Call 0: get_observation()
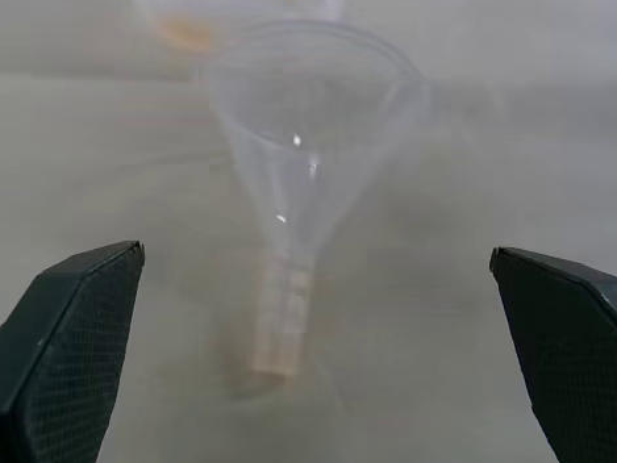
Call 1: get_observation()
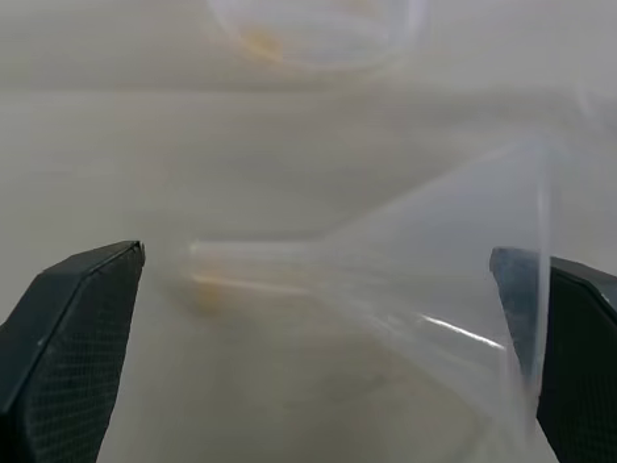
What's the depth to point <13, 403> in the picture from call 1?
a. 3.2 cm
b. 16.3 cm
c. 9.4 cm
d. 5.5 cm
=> d
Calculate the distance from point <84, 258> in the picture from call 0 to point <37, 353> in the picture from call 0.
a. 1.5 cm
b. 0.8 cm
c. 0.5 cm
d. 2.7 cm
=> d
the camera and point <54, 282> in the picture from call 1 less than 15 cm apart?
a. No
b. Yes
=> b
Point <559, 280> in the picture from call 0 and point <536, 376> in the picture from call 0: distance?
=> 1.8 cm
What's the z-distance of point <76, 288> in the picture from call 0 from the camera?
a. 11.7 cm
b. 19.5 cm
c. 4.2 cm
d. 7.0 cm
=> d
